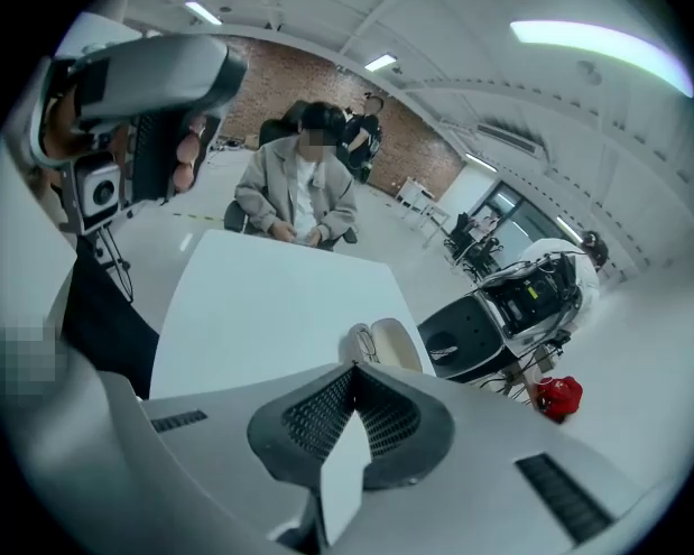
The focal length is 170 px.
Relative to the camera, the point at 477,225 sits at a depth of 293 centimeters.
Comparing how far the point at 244,212 and the point at 390,433 are from the camera, the farther is the point at 244,212.
For the point at 386,306 versus the point at 465,172, closer to the camera is the point at 386,306.
The point at 455,218 lies at roughly 359 centimeters from the camera.
The point at 481,181 appears at a camera distance of 294 centimeters.
The 3D distance between the point at 455,218 and the point at 465,172 comes to 126 centimeters.
From the point at 390,433 to the point at 244,212 it is 84 centimeters.
